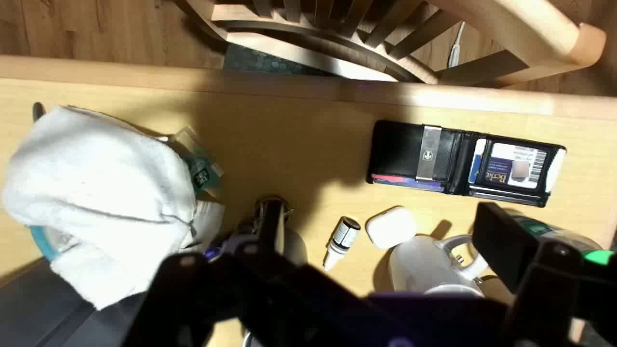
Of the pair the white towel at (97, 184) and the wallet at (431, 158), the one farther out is the wallet.
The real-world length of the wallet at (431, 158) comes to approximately 9.0 inches.
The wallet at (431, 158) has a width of 3.1 inches.
